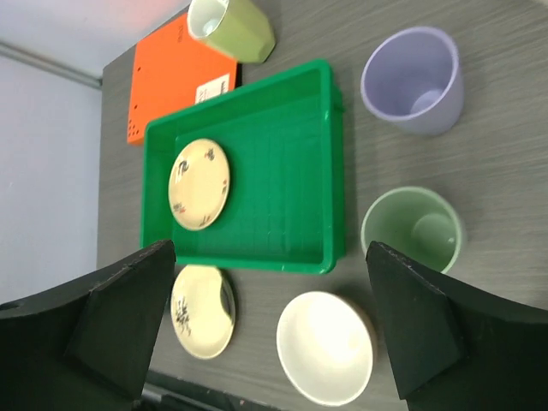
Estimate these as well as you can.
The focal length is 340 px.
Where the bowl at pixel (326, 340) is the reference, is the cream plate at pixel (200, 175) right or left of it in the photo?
left
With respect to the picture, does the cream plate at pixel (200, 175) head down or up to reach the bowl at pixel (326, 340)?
down
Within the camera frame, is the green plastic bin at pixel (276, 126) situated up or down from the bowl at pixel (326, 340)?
up
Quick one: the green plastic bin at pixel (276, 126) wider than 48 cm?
no
